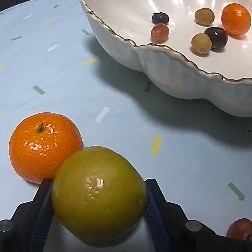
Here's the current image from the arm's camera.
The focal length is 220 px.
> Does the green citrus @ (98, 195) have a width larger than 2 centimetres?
Yes.
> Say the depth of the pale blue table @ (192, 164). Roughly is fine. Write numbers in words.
Fourteen centimetres.
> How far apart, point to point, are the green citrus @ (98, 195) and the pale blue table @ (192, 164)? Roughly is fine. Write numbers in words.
Eight centimetres.
